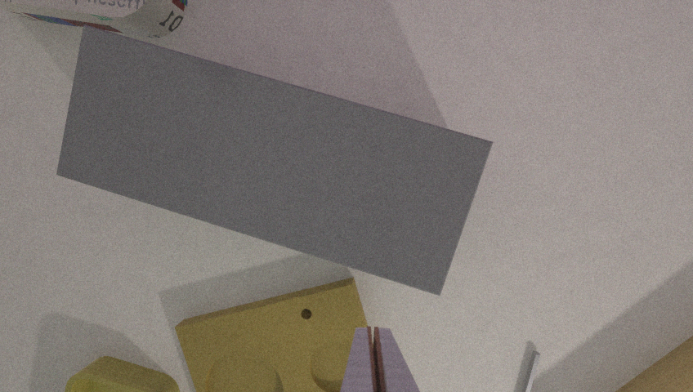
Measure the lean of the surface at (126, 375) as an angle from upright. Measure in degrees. About 0°.
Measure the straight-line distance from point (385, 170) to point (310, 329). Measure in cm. About 12.4 cm.
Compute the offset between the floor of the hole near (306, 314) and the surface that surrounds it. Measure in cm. About 1.0 cm.
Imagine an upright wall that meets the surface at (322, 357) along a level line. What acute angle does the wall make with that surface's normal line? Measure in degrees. About 0°.
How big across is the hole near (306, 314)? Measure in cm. About 0.7 cm.
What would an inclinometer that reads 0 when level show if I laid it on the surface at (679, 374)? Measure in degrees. About 90°.
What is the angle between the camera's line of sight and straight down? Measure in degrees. About 8°.
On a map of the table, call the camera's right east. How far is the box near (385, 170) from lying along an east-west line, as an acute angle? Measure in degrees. About 16°.
